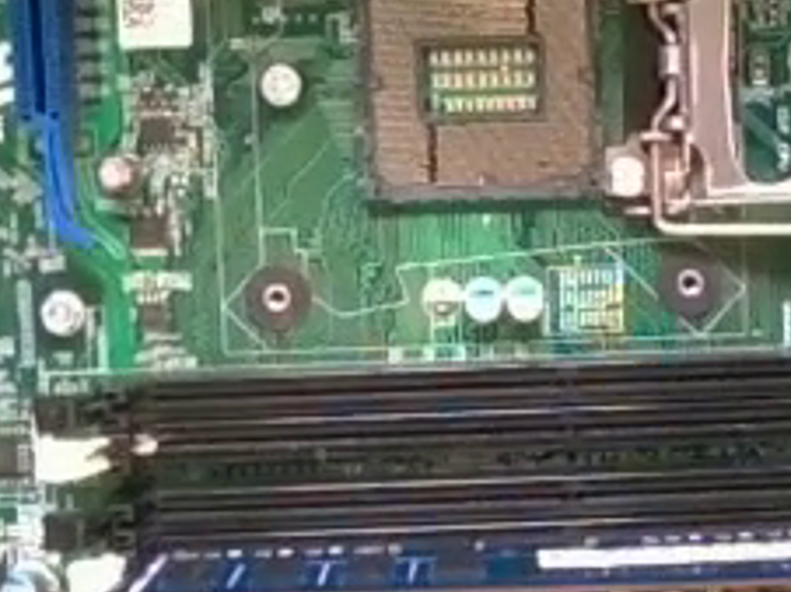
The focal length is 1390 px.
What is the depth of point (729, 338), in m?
0.25
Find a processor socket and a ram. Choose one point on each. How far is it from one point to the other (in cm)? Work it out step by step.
Processor socket: at (488, 78), depth ≈ 24.6 cm
Ram: at (530, 569), depth ≈ 23.8 cm
Gap in the image plane ≈ 8.6 cm
Depth gap = 24.6 - 23.8 = 0.8 cm
Distance = √(gap in the image plane² + depth gap²) = √(8.6² + 0.8²) = 8.6 cm
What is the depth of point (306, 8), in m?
0.24
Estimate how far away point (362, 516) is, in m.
0.25
